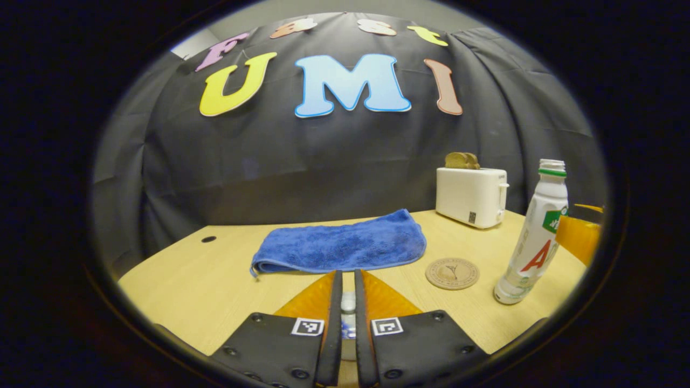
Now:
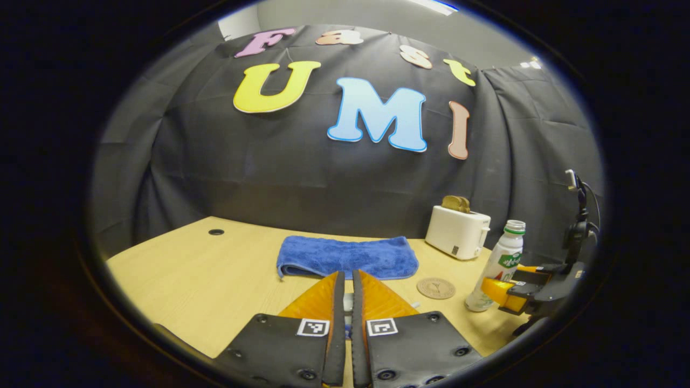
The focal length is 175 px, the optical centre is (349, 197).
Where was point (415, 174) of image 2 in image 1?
[406, 136]
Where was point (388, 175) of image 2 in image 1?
[374, 144]
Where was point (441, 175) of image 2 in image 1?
[438, 134]
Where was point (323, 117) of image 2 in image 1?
[289, 100]
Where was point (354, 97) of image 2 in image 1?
[317, 73]
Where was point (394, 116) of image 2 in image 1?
[365, 81]
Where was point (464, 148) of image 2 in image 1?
[456, 103]
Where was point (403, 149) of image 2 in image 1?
[384, 111]
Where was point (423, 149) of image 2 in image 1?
[408, 107]
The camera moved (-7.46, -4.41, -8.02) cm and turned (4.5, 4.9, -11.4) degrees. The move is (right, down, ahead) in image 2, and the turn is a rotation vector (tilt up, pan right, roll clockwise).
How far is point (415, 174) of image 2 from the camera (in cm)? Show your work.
Same point in image 1: (406, 136)
Lens distortion: too large to triangulate
Depth by eye: about 62.4 cm
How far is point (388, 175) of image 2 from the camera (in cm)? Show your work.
Same point in image 1: (374, 144)
Lens distortion: too large to triangulate
Depth by eye: about 61.4 cm
